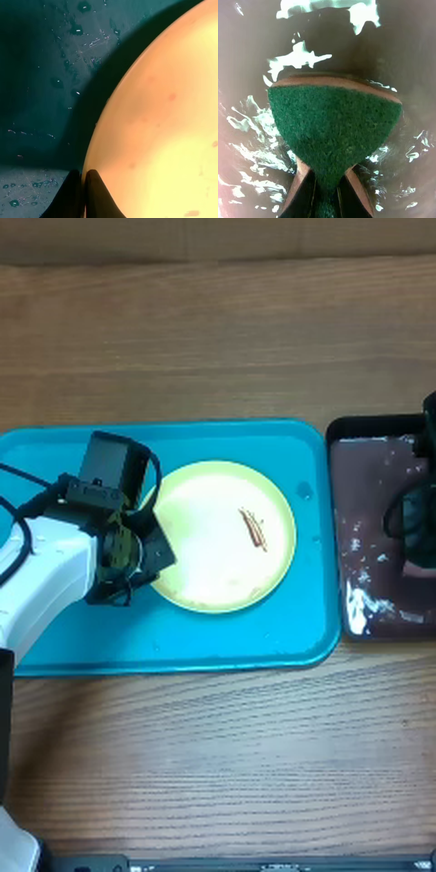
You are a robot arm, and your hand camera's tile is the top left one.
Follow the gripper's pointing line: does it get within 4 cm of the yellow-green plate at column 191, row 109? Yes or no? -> No
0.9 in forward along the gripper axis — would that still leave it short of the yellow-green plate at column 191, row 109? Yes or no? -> Yes
